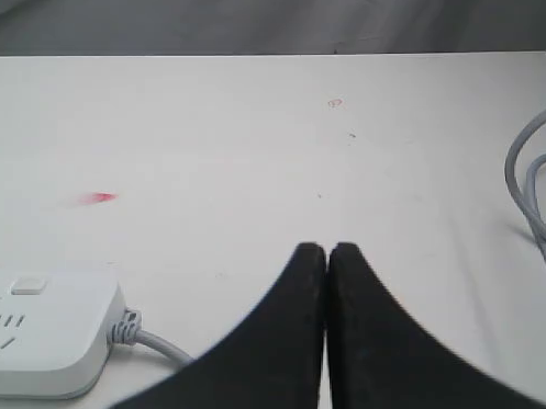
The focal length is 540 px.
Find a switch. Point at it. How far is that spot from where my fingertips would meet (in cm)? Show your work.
Where the fingertips would meet: pixel (326, 311), depth ≈ 12.0 cm
Switch: pixel (29, 284), depth ≈ 31.7 cm
Forward = object depth - fingertip depth = 31.7 - 12.0 = 19.7 cm
Right of the fingertips ≈ -17.0 cm
Down from the fingertips ≈ 3.9 cm
Distance = sqrt(forward^2 + right^2 + down^2) = sqrt(19.7^2 + (-17.0)^2 + 3.9^2) = 26.3 cm
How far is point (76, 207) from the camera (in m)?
0.421
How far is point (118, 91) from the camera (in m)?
0.585
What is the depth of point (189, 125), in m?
0.527
